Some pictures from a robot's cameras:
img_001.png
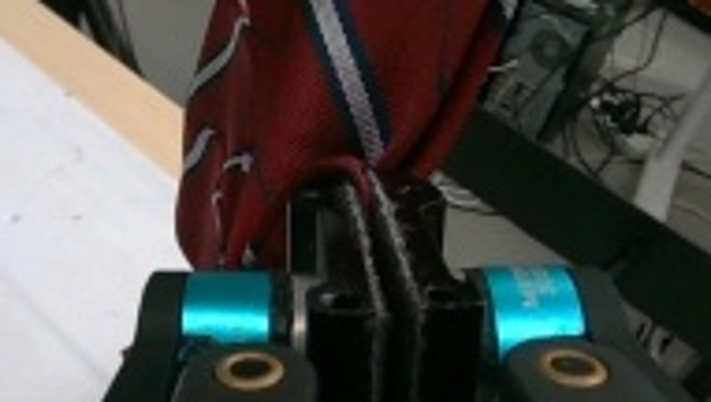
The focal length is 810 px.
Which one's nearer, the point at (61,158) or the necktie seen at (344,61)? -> the necktie seen at (344,61)
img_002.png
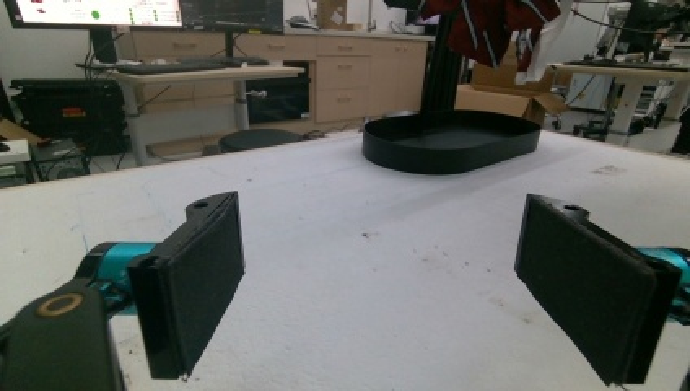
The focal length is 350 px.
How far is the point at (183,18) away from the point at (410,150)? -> 163.3 centimeters
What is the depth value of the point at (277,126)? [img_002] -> 277.5 centimeters
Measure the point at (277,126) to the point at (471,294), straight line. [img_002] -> 270.3 centimeters
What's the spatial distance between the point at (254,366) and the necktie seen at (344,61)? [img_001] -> 5.6 centimeters
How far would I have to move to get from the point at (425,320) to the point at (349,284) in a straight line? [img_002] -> 5.0 centimeters
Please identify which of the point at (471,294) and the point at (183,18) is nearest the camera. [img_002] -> the point at (471,294)
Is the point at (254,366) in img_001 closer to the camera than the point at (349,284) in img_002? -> yes
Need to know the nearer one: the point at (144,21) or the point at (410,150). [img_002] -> the point at (410,150)
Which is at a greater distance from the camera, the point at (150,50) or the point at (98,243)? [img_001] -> the point at (150,50)
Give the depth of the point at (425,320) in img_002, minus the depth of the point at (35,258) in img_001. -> -20.4 centimeters
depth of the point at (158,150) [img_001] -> 51.4 centimeters
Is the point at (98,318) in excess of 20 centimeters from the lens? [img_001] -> yes
